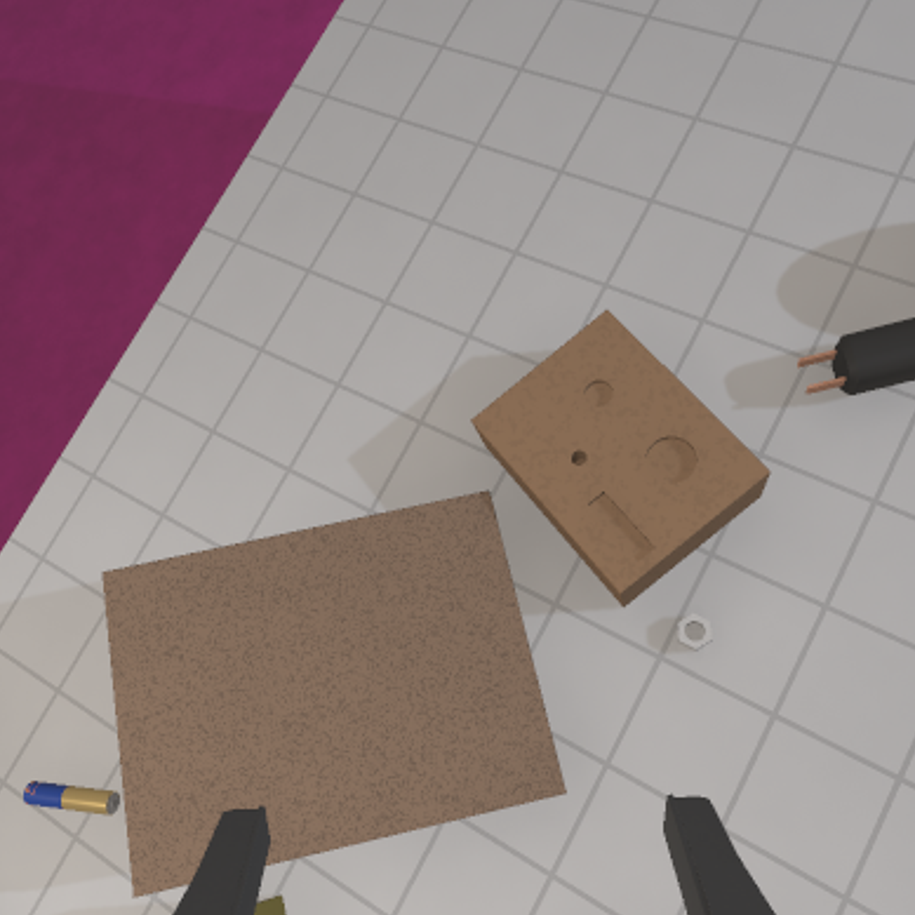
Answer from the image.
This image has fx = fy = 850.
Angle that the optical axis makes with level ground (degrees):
67
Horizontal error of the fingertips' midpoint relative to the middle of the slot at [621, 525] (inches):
3.9
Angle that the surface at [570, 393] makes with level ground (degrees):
1
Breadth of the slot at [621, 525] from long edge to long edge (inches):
0.3
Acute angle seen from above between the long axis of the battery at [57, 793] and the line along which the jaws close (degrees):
7
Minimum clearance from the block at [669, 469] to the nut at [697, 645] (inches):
0.8
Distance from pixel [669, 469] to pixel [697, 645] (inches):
2.9
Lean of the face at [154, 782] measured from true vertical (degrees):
76
